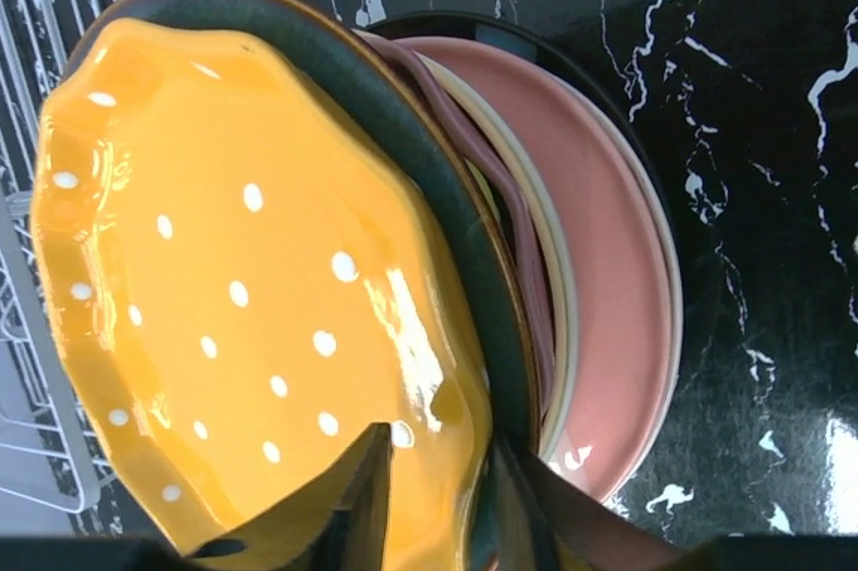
Starting at the middle of the photo, does the path to the yellow plate near (x=251, y=283) head towards or away from the right border?

away from

Pulling the pink plate near (x=627, y=328) to centre it in the picture: is the leading edge its right or left side?

left

